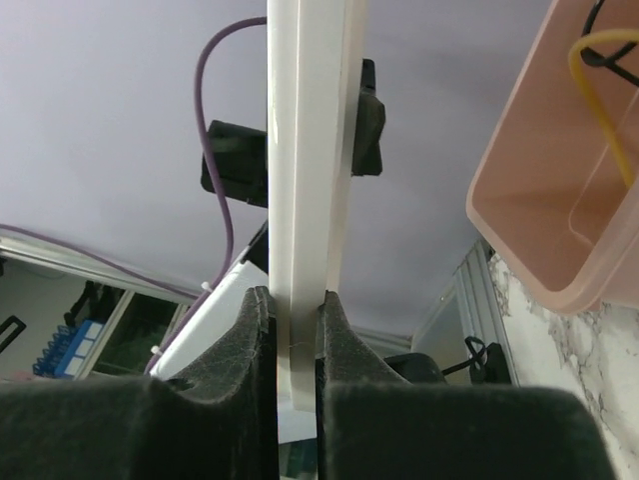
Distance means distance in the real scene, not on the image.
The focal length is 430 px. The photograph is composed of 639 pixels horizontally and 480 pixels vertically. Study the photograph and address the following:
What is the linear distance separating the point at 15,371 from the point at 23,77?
2.221m

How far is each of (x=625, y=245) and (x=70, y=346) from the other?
249.2 cm

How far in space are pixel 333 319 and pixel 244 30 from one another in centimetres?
52.0

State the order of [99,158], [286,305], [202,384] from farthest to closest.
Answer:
[99,158] > [286,305] > [202,384]

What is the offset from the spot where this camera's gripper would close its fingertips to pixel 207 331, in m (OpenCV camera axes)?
(-0.111, 0.075, 0.299)

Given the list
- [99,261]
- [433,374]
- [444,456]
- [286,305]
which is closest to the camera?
[444,456]

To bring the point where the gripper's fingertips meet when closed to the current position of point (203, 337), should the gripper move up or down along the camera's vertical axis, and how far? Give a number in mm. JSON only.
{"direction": "down", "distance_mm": 82}

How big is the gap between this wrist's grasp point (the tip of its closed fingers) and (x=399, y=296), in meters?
0.690

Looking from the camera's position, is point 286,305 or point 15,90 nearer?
point 286,305

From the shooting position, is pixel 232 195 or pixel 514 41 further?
pixel 514 41

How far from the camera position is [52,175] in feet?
2.351

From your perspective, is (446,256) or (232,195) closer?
(232,195)

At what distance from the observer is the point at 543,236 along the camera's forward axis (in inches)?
14.77

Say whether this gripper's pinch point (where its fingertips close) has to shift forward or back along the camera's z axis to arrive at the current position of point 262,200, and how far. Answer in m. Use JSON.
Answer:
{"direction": "forward", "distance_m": 0.287}

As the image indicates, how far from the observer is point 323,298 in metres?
0.121

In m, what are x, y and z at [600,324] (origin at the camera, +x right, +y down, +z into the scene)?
(0.271, 0.081, 0.414)

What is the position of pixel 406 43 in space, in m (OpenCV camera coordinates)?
(0.106, -0.237, 0.522)

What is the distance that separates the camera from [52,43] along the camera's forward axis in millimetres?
580

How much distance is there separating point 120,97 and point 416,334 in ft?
2.172

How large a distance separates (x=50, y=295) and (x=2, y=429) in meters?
3.024

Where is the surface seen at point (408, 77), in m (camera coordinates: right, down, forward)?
(0.113, -0.205, 0.548)

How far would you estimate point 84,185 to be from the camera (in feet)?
2.363

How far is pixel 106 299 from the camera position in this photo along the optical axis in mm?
2489

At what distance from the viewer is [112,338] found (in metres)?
2.294

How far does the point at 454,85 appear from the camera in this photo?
21.55 inches

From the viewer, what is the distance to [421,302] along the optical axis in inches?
32.26

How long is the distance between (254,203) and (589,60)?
31.1cm
